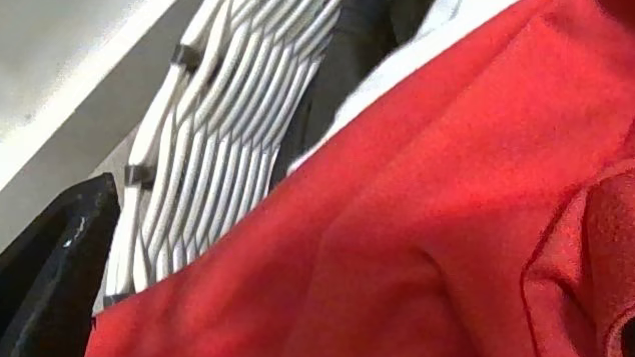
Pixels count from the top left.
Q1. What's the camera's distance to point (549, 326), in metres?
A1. 0.128 m.

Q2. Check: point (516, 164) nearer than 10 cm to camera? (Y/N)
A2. N.

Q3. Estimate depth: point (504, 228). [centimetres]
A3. 13.9 cm.

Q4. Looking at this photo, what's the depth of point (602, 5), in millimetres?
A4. 157 mm.

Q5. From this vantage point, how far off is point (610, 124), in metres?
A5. 0.148 m.

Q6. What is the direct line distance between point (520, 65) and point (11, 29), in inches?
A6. 13.7 in.

